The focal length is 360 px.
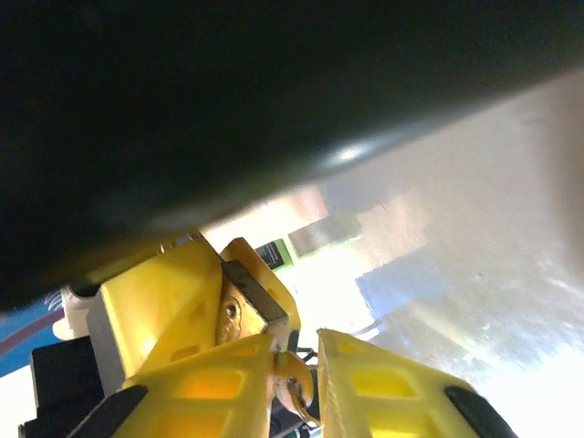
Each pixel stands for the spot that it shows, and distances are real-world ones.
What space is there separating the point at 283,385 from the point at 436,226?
54 millimetres

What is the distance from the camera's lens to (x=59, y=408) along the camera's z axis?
0.129 meters

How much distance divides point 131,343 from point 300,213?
154mm

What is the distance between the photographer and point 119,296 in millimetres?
102

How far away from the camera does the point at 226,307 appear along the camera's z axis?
0.100 m

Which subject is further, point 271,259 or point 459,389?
point 271,259

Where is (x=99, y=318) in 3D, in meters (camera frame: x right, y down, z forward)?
(-0.059, 0.030, 0.109)

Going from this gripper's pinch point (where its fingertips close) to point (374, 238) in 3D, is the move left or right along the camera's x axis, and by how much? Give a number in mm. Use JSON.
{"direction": "right", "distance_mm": 24}

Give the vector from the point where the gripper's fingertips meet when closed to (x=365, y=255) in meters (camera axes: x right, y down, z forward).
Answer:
(0.025, -0.021, 0.033)

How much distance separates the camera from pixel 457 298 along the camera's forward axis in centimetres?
7.4

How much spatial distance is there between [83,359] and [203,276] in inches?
3.30

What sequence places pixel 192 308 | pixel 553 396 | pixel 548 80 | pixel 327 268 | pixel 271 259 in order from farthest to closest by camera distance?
pixel 271 259 > pixel 327 268 > pixel 192 308 > pixel 553 396 > pixel 548 80

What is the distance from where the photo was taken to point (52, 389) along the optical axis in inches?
5.15

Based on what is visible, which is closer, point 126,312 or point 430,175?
point 430,175

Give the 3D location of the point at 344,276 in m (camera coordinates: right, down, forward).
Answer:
(0.027, 0.029, 0.181)

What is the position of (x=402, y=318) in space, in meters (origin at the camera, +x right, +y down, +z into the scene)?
(0.037, 0.033, 0.117)

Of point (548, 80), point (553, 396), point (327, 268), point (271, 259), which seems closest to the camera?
point (548, 80)

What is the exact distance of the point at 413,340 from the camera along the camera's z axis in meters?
0.115

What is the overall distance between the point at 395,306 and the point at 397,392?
50 mm

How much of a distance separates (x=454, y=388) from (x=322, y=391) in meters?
0.028

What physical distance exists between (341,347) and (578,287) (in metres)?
0.049

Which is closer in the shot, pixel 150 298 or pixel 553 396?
pixel 553 396

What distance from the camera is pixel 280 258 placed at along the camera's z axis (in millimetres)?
494

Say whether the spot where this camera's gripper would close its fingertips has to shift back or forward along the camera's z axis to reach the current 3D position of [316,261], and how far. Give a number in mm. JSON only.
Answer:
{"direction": "forward", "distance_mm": 164}

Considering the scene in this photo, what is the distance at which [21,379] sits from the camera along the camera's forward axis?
0.682m

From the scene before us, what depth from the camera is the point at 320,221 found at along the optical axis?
18.0cm

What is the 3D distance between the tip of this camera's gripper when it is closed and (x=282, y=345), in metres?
0.006
